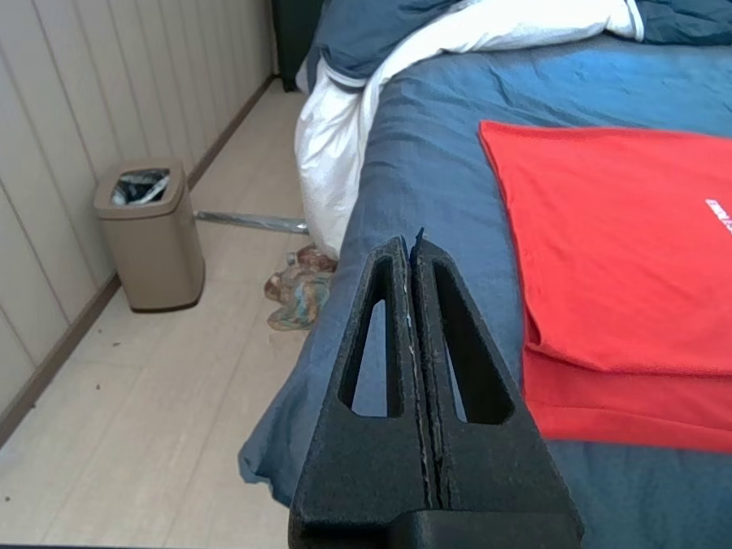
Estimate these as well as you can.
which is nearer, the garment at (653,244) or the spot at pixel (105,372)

garment at (653,244)

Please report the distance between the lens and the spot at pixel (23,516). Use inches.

38.7

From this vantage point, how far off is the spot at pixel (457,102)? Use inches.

30.0

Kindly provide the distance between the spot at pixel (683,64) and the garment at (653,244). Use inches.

24.5

